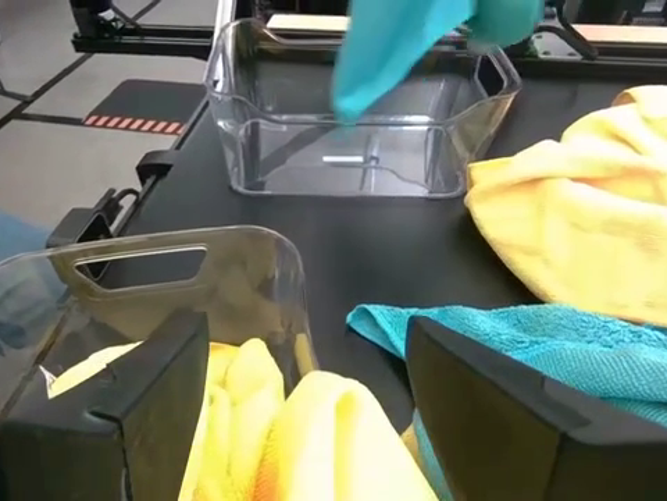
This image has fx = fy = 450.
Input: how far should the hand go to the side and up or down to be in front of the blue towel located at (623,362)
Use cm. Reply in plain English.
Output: Correction is 13.4 centimetres to the right and 5.0 centimetres down.
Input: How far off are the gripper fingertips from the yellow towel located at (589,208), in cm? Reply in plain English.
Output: roughly 28.4 centimetres
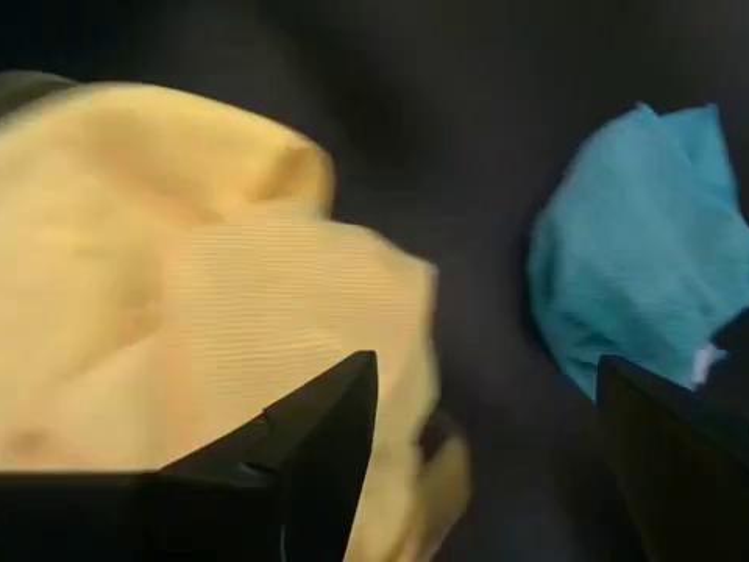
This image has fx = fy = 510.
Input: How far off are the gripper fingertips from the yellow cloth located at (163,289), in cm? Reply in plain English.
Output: roughly 13.7 centimetres
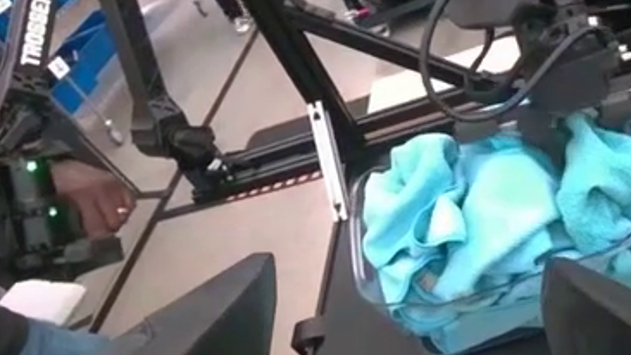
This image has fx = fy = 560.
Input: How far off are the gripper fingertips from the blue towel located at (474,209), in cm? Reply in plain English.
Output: roughly 31.0 centimetres
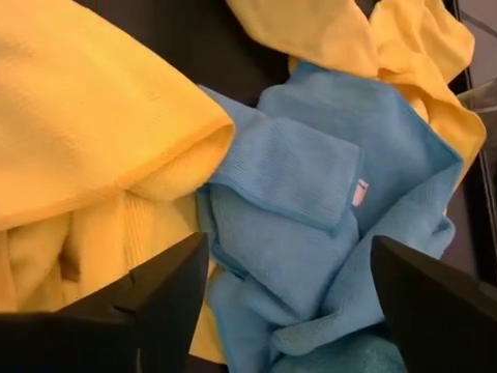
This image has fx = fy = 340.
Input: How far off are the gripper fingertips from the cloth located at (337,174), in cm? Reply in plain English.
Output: roughly 14.0 centimetres
